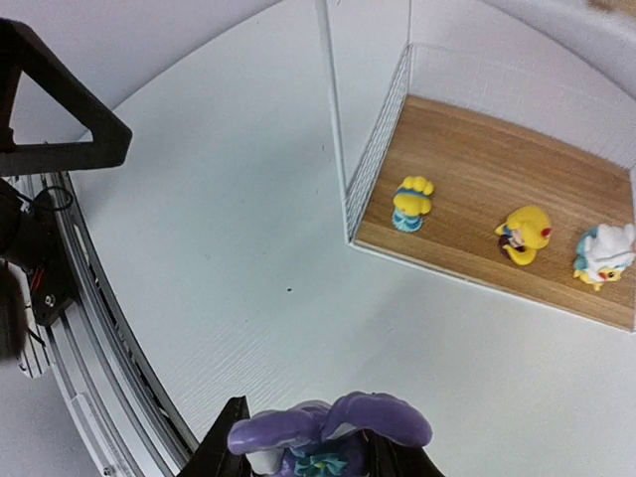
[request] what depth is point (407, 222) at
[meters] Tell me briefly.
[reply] Somewhere near 0.278 m.
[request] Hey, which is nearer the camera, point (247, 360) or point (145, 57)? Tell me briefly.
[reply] Going with point (247, 360).
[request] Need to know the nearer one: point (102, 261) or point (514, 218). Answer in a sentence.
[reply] The closer one is point (514, 218).
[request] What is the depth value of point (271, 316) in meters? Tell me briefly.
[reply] Approximately 0.289 m.
